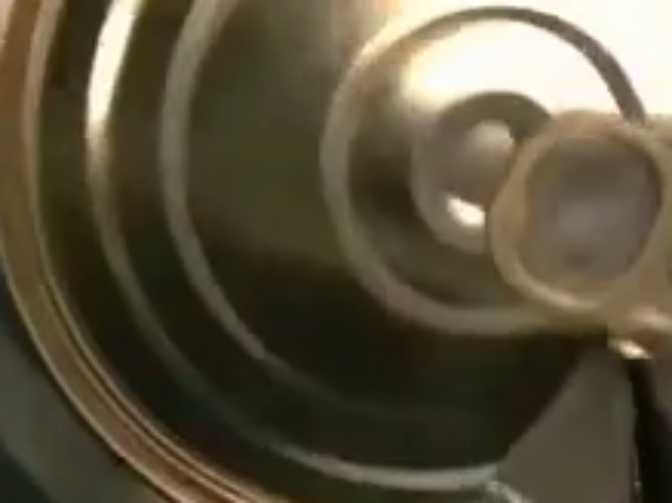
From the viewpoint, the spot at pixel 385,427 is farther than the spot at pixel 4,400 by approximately 2 centimeters.
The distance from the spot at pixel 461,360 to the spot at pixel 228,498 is 3 centimeters.
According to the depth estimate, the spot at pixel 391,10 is 10 centimeters from the camera.
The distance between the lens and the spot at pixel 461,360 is 11 centimeters.
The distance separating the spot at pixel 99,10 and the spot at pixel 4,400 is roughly 4 centimeters.
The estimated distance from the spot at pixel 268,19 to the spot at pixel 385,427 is 5 centimeters.
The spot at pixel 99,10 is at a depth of 11 centimeters.
